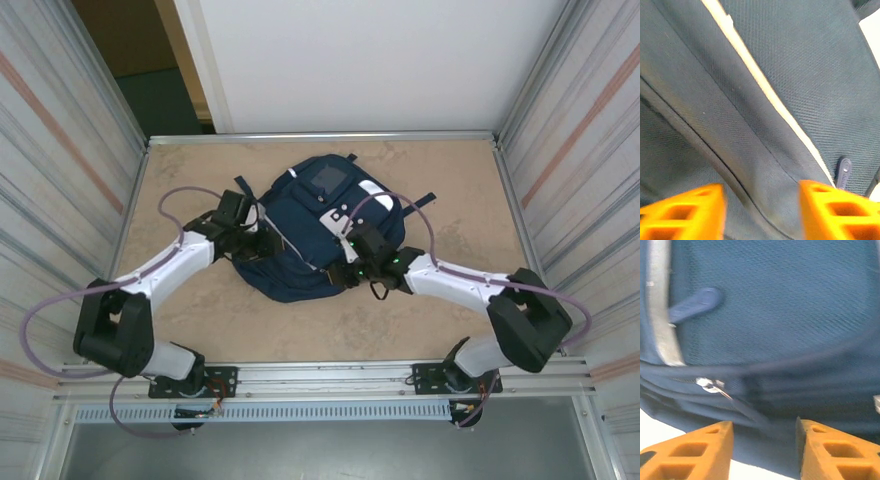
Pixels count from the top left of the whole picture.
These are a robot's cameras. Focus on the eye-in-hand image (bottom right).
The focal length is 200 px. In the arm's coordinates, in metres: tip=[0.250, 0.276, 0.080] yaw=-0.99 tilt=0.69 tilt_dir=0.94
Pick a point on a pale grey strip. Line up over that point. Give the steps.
Pale grey strip: pixel (661, 315)
Where the gripper would land: (775, 424)
Gap right in the picture ≈ -0.052 m
Gap up in the picture ≈ 0.057 m
Picture right, in the arm's axes = (cos(yaw), sin(yaw)) = (cos(-0.99), sin(-0.99)) = (0.549, -0.836)
Picture up, in the arm's axes = (-sin(yaw), cos(yaw)) = (0.836, 0.549)
Move = gap right × picture right + gap up × picture up = -0.052 × (0.549, -0.836) + 0.057 × (0.836, 0.549) = (0.019, 0.075) m
Target = tip + move = (0.250, 0.276) + (0.019, 0.075) = (0.269, 0.351) m
Distance to move = √(0.019² + 0.075²) = 0.077 m
Lined up already (within 0.02 m)? 0.077 ≥ 0.02, so no
